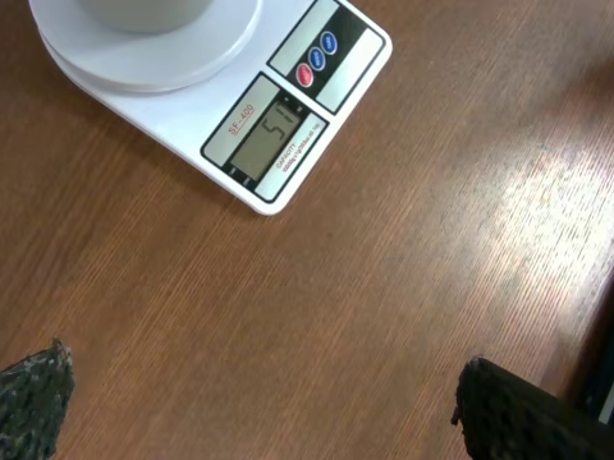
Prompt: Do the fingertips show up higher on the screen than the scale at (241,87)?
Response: no

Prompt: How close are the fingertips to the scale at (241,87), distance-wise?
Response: 8.3 inches

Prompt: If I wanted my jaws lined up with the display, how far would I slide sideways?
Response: left 0.4 inches

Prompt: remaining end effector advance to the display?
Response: 7.2 inches

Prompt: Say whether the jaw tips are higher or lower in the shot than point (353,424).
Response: higher

